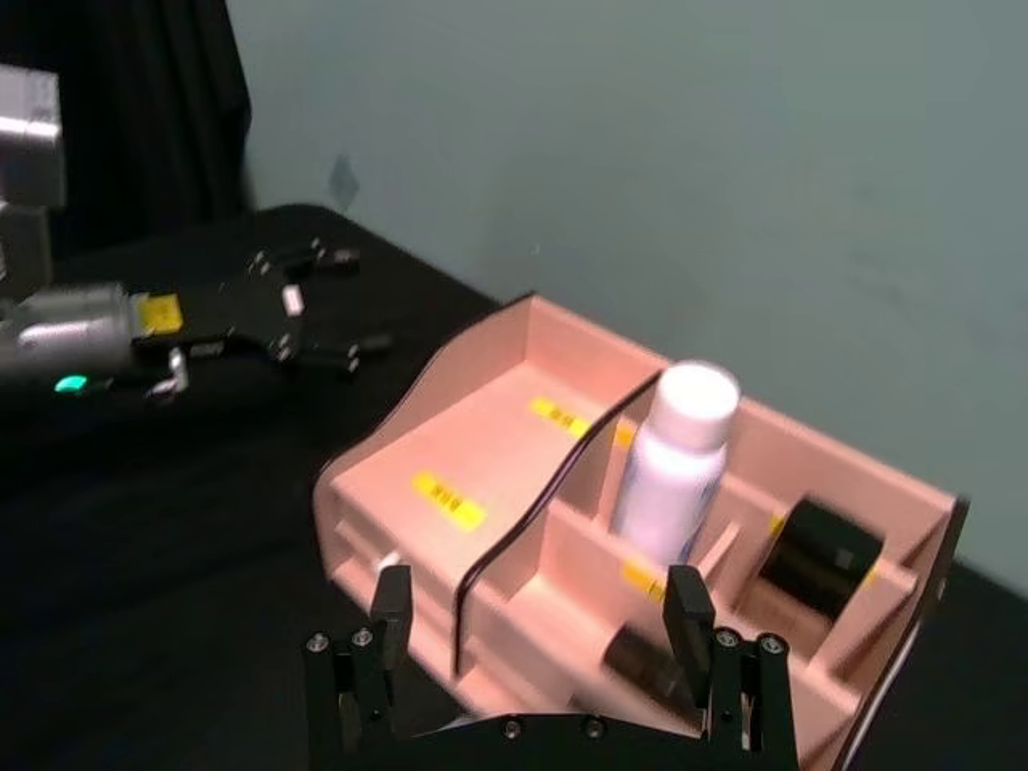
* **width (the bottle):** 4.1 centimetres
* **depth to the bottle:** 27.8 centimetres
